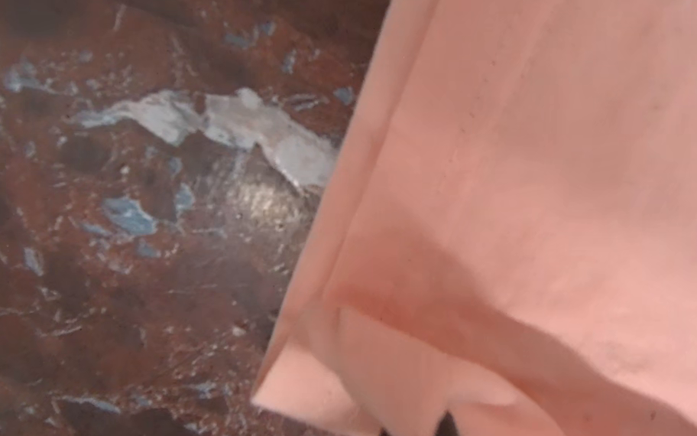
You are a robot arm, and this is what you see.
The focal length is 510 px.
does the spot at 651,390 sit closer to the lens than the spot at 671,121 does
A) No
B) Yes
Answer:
A)
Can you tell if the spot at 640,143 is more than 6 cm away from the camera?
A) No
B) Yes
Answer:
B)
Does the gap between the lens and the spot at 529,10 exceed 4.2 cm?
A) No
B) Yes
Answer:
B)
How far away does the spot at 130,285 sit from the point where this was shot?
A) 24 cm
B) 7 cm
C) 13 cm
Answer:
C)
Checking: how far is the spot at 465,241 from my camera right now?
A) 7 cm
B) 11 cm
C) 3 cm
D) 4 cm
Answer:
B)
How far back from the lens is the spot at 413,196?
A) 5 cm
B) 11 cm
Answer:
B)
